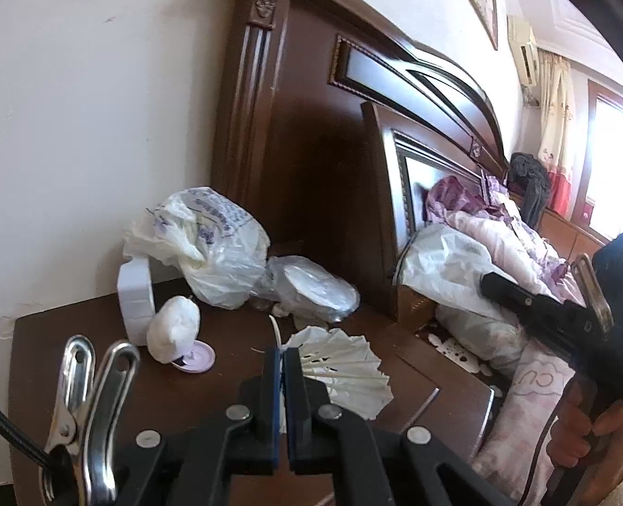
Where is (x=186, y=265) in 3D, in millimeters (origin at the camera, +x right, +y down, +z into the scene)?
(-123, 11, 263)

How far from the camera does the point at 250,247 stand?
1.016 ft

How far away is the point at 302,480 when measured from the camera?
153 mm

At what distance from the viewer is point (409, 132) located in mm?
421

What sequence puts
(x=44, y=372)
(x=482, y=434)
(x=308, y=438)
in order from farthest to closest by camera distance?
(x=482, y=434) → (x=44, y=372) → (x=308, y=438)

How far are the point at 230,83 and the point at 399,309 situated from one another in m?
0.360

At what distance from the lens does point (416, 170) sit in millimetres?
429

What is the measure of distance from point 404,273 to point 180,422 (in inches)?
7.84

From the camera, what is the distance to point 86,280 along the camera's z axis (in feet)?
0.885

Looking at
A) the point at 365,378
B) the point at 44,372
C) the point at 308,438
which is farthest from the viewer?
the point at 44,372

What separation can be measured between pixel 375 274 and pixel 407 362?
0.445 ft

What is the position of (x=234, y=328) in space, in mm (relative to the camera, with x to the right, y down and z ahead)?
(-82, 81, 294)

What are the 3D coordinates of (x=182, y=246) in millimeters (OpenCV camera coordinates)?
(-122, -8, 251)

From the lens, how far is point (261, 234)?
1.116ft

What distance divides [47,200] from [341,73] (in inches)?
16.84

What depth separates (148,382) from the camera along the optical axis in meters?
0.198

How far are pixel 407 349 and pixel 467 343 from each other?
193 mm

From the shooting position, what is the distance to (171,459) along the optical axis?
0.053 meters

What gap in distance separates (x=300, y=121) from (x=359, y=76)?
0.143m

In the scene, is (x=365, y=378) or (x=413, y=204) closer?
(x=365, y=378)

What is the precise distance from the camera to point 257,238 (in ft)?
1.074

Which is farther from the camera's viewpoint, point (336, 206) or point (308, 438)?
point (336, 206)

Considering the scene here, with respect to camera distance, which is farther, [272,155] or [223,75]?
[272,155]
